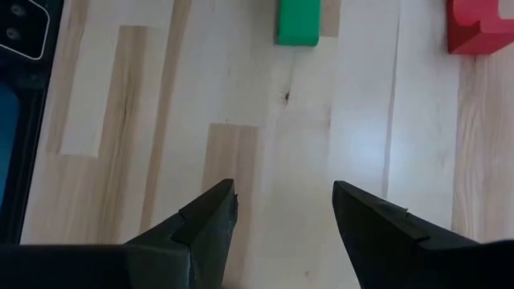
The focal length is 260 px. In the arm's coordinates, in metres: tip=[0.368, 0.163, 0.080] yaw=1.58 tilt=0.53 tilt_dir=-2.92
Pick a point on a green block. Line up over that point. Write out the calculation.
Green block: pixel (307, 20)
Where the gripper would land: (289, 188)
Gap right in the image ≈ 0.014 m
Gap up in the image ≈ 0.119 m
Image right, in the arm's axes = (cos(yaw), sin(yaw)) = (cos(1.58), sin(1.58)) = (-0.009, 1.000)
Image up, in the arm's axes = (-sin(yaw), cos(yaw)) = (-1.000, -0.009)
Move = gap right × image right + gap up × image up = 0.014 × (-0.009, 1.000) + 0.119 × (-1.000, -0.009) = (-0.119, 0.013) m
Target = tip + move = (0.368, 0.163) + (-0.119, 0.013) = (0.249, 0.176) m
Length of the move = √((-0.119)² + 0.013²) = 0.120 m
Lined up before the move (within 0.02 m)? 0.120 ≥ 0.02, so no
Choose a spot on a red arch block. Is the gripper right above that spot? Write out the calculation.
Red arch block: pixel (480, 32)
Where the gripper would land: (289, 188)
Gap right in the image ≈ 0.118 m
Gap up in the image ≈ 0.095 m
Image right, in the arm's axes = (cos(yaw), sin(yaw)) = (cos(1.58), sin(1.58)) = (-0.009, 1.000)
Image up, in the arm's axes = (-sin(yaw), cos(yaw)) = (-1.000, -0.009)
Move = gap right × image right + gap up × image up = 0.118 × (-0.009, 1.000) + 0.095 × (-1.000, -0.009) = (-0.096, 0.117) m
Target = tip + move = (0.368, 0.163) + (-0.096, 0.117) = (0.272, 0.280) m
Length of the move = √((-0.096)² + 0.117²) = 0.151 m
Lined up (within 0.02 m)? 0.151 ≥ 0.02, so no
